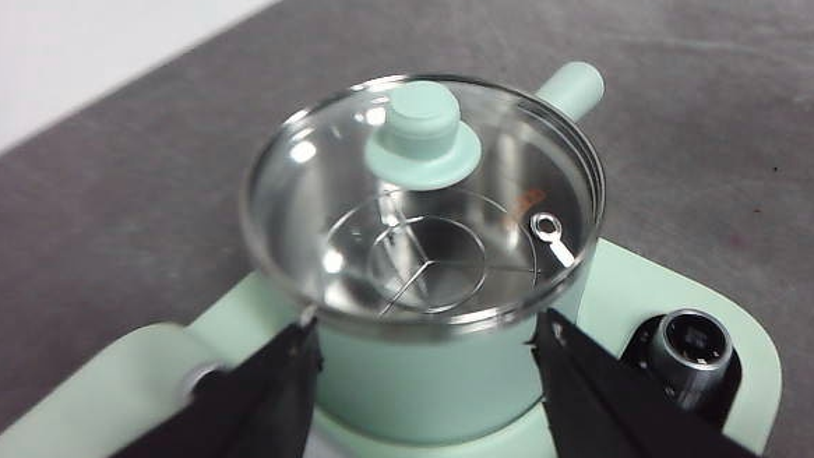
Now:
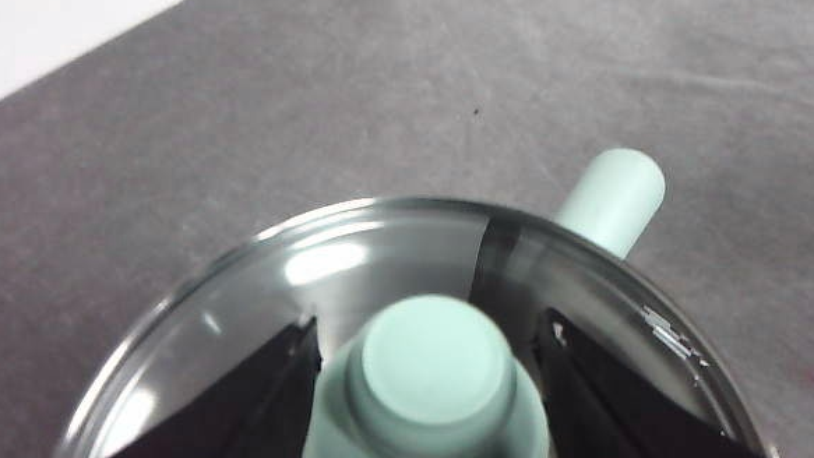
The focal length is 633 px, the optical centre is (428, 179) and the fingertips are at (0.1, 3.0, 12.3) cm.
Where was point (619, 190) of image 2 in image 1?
[572, 83]
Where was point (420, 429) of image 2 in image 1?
[412, 120]
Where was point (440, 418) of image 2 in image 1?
[421, 117]
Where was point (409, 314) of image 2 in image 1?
[413, 86]
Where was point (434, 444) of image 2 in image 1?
[418, 127]
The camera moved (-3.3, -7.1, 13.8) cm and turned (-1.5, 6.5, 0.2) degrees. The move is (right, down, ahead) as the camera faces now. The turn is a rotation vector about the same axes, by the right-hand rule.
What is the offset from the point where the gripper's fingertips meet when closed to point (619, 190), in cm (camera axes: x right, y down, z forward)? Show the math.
Same point in image 1: (572, 83)
Lens distortion: small
With the camera's turn undone = (572, 83) rotated by (1.5, -6.5, -0.2) degrees = (498, 68)
Disparity in y = 68 - 190 = -122 px
Pixels from centre = 68 - 179 = -111 px
Depth = (focal length · move down - pixels from centre · move ahead) / disparity = (633 · (-7.1) - (-111) · 13.8) / (-122) = (-4494.3 - (-1531.8)) / (-122) = -2962.5 / (-122) = 24.3 cm
Right of the camera = (x - centre x) · depth / focal length = (619 - 428) · 24.3 / 633 = 7.3 cm
Down from the camera = (y - centre y) · depth / focal length = (190 - 179) · 24.3 / 633 = 0.4 cm
Offset = (right, down, depth) - fingertips = (7.3, 0.4, 24.3) - (0.1, 3.0, 12.3) = (7.2, -2.6, 12.0) cm
Would closing now pinch that exact spot? no
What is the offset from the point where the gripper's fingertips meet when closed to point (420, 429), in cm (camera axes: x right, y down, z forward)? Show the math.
Same point in image 1: (412, 120)
Lens distortion: small
With the camera's turn undone = (412, 120) rotated by (1.5, -6.5, -0.2) degrees = (339, 103)
Disparity in y = 103 - 429 = -326 px
Pixels from centre = 103 - 179 = -76 px
Depth = (focal length · move down - pixels from centre · move ahead) / disparity = (633 · (-7.1) - (-76) · 13.8) / (-326) = (-4494.3 - (-1048.8)) / (-326) = -3445.5 / (-326) = 10.6 cm
Right of the camera = (x - centre x) · depth / focal length = (420 - 428) · 10.6 / 633 = -0.1 cm
Down from the camera = (y - centre y) · depth / focal length = (429 - 179) · 10.6 / 633 = 4.2 cm
Offset = (right, down, depth) - fingertips = (-0.1, 4.2, 10.6) - (0.1, 3.0, 12.3) = (-0.2, 1.2, -1.7) cm
Would closing now pinch that exact spot? yes
